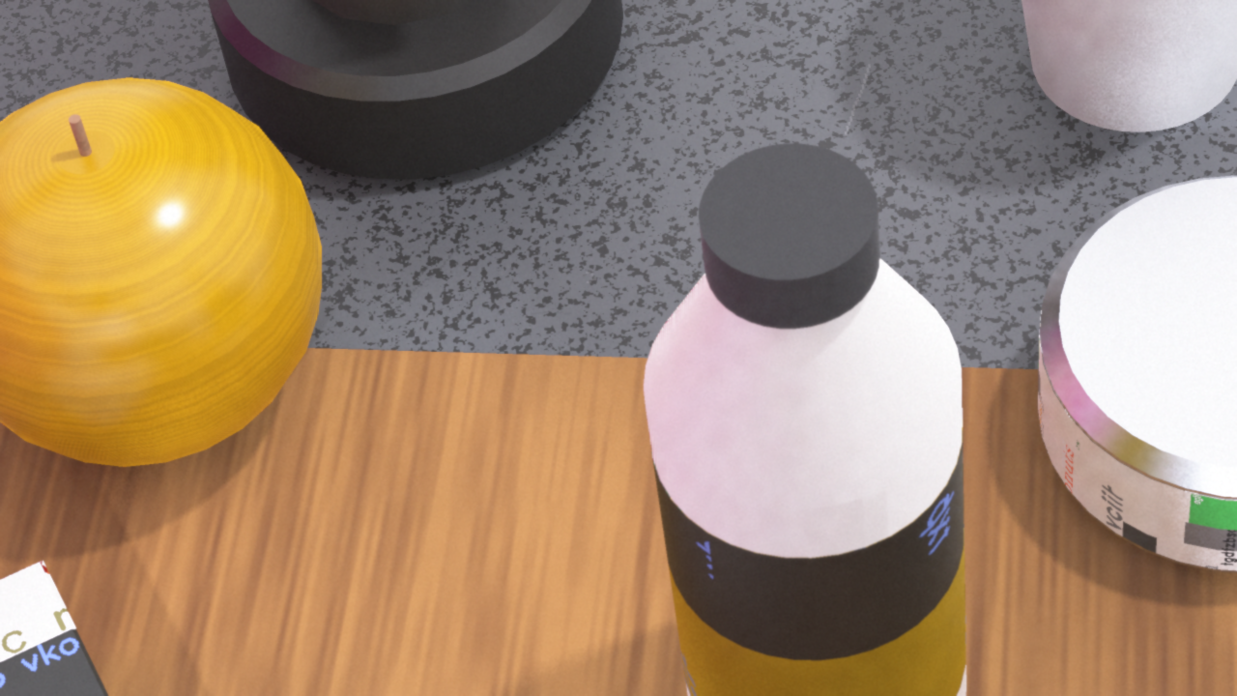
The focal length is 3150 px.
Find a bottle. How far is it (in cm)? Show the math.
Pixel: (808, 448)
Opposite edges: (647, 423), (962, 418)
Apparent size = √((962 − 647)² + (423 − 418)²) = 315 px
Physical size ≈ 5.6 cm
Distance = focal length × physical size ÷ apparent size = 3150 × 5.6 ÷ 315 = 56.0 cm
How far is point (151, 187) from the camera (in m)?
0.646
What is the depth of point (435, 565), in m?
0.673
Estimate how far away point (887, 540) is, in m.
0.558
